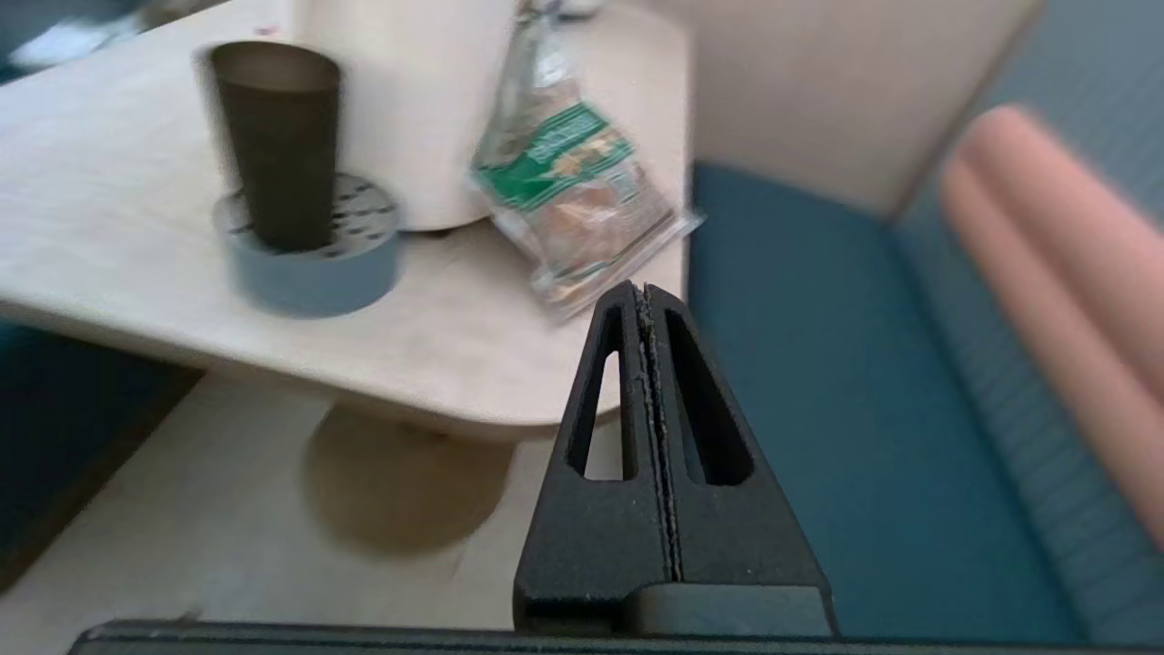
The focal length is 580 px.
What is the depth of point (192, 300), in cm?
39.9
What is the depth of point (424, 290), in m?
0.454
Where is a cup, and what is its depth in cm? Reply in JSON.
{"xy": [260, 119], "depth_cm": 31.8}
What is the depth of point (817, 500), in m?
0.753
